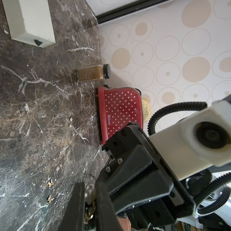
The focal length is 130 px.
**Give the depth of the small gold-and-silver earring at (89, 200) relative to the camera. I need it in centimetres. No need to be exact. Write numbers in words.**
Nine centimetres.

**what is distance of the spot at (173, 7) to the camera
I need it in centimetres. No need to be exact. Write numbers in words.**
Sixty-seven centimetres.

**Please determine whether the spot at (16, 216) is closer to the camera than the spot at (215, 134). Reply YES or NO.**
NO.

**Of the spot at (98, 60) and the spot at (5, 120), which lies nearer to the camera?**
The spot at (5, 120).

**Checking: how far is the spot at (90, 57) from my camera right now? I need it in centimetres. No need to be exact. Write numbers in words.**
Fifty-four centimetres.

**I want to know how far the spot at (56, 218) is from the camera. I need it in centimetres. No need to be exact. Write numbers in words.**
Twenty-nine centimetres.

